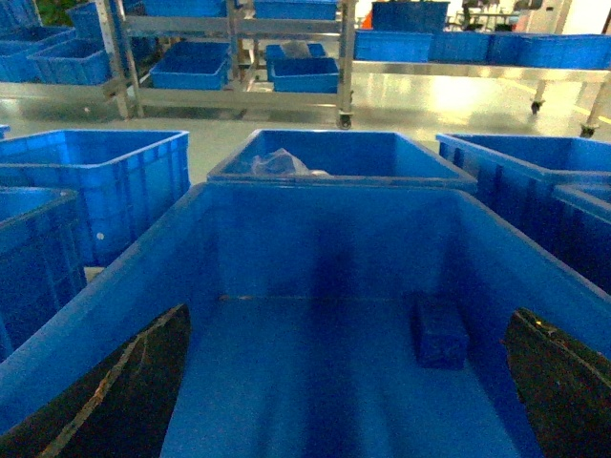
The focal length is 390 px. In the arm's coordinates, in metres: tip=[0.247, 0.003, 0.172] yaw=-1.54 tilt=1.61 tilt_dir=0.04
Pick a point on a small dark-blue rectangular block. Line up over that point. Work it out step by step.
Small dark-blue rectangular block: at (439, 334)
Spot straight below the gripper: below the image
Gap right in the image ≈ 0.117 m
Gap up in the image ≈ 0.215 m
Image right, in the arm's axes = (cos(yaw), sin(yaw)) = (cos(-1.54), sin(-1.54)) = (0.031, -1.000)
Image up, in the arm's axes = (-sin(yaw), cos(yaw)) = (1.000, 0.031)
Move = gap right × image right + gap up × image up = 0.117 × (0.031, -1.000) + 0.215 × (1.000, 0.031) = (0.219, -0.110) m
New position = tip + move = (0.247, 0.003) + (0.219, -0.110) = (0.466, -0.107) m
Distance to move = √(0.219² + (-0.110)²) = 0.245 m
Lined up before the move (within 0.02 m)? 0.245 ≥ 0.02, so no
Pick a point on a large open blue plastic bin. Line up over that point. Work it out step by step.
Large open blue plastic bin: at (325, 239)
Spot straight below the gripper: below the image
Gap right in the image ≈ 0.006 m
Gap up in the image ≈ 0.352 m
Image right, in the arm's axes = (cos(yaw), sin(yaw)) = (cos(-1.54), sin(-1.54)) = (0.031, -1.000)
Image up, in the arm's axes = (-sin(yaw), cos(yaw)) = (1.000, 0.031)
Move = gap right × image right + gap up × image up = 0.006 × (0.031, -1.000) + 0.352 × (1.000, 0.031) = (0.352, 0.005) m
New position = tip + move = (0.247, 0.003) + (0.352, 0.005) = (0.599, 0.008) m
Distance to move = √(0.352² + 0.005²) = 0.352 m
Lined up before the move (within 0.02 m)? 0.352 ≥ 0.02, so no
